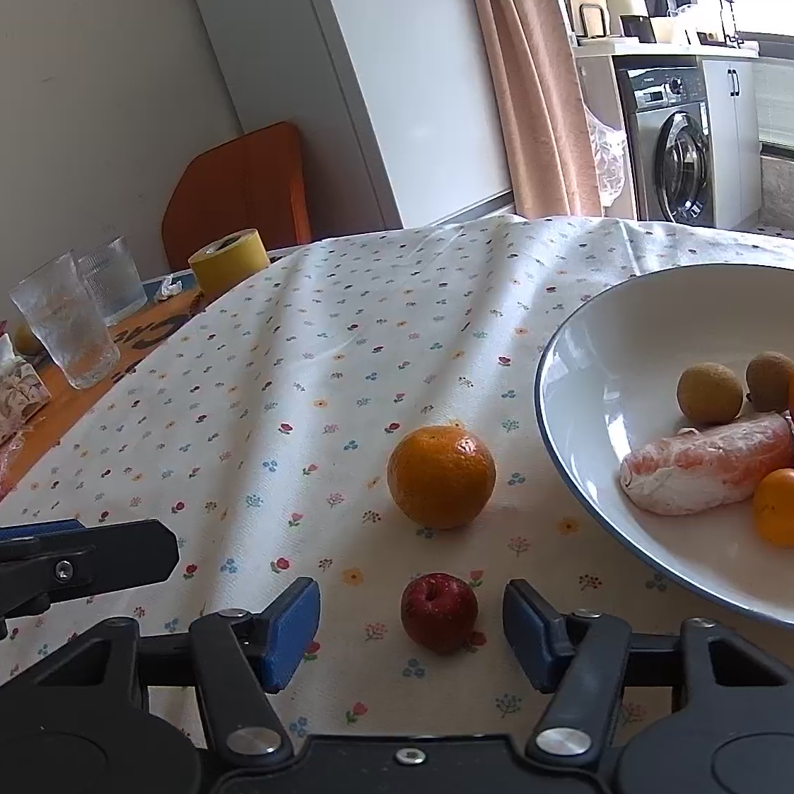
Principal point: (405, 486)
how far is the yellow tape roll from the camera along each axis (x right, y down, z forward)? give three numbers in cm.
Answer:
-18.0, -19.6, 47.0
